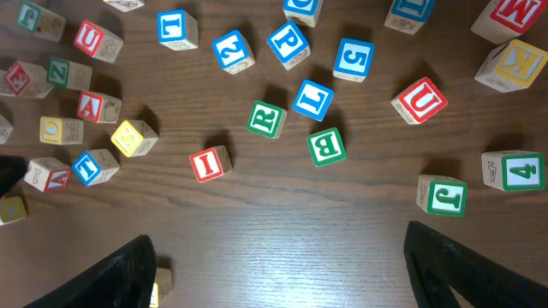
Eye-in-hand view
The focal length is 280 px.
<question>To make 'the yellow cube @ (x=12, y=206) is ___ the camera than the yellow block @ (x=520, y=65)' true, which would you put in the blank, closer to or farther from?
Options: closer to | farther from</question>
<answer>farther from</answer>
<question>To swap the yellow block @ (x=520, y=65) and the yellow cube @ (x=12, y=206), which way should someone at the camera slide the yellow cube @ (x=12, y=206), left or right?
Options: right | left</question>
<answer>right</answer>
<question>Seen from behind a backlit sign showing this photo, does the yellow block @ (x=520, y=65) appear to the right or left of the yellow cube @ (x=12, y=206)?
Options: left | right</question>
<answer>left</answer>
<question>From the camera's perspective, if the gripper moves sideways to knock the yellow-topped cube @ (x=134, y=138) aside, is the gripper side farthest from the yellow-topped cube @ (x=134, y=138) its left or right?
Options: right | left</question>
<answer>right</answer>
<question>With y pointing up, when moving the mouse from the yellow block @ (x=520, y=65) to the yellow cube @ (x=12, y=206), is the vertical offset negative or positive?
Options: negative | positive</question>
<answer>negative</answer>
<question>For a time-of-flight sensor at the lens, would the yellow cube @ (x=12, y=206) or the yellow block @ (x=520, y=65) return its echo later? Answer the yellow cube @ (x=12, y=206) or the yellow block @ (x=520, y=65).
Options: the yellow block | the yellow cube</question>
<answer>the yellow cube</answer>
